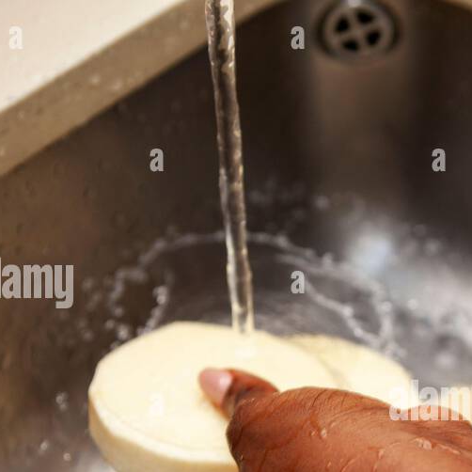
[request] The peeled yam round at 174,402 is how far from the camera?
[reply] around 695 mm
